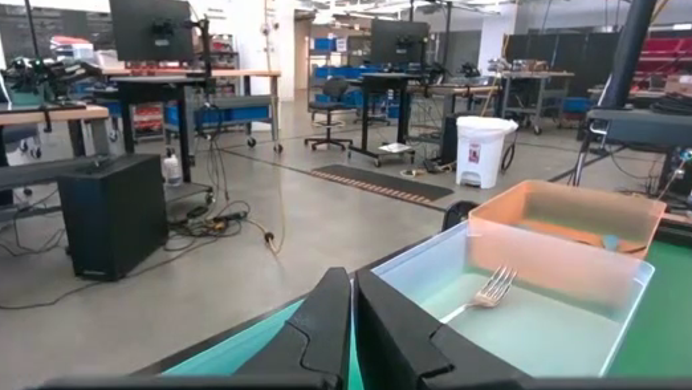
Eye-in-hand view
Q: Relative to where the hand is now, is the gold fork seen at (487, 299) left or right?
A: I'm going with right.
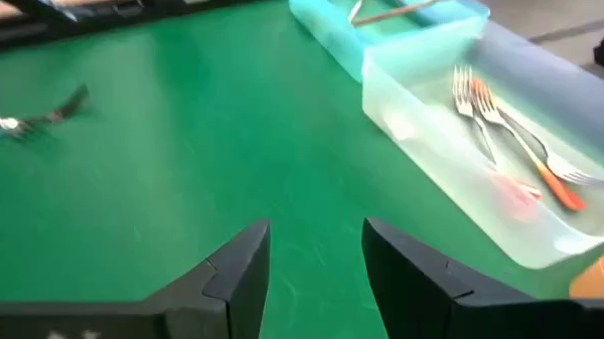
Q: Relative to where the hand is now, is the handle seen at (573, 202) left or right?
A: I'm going with right.
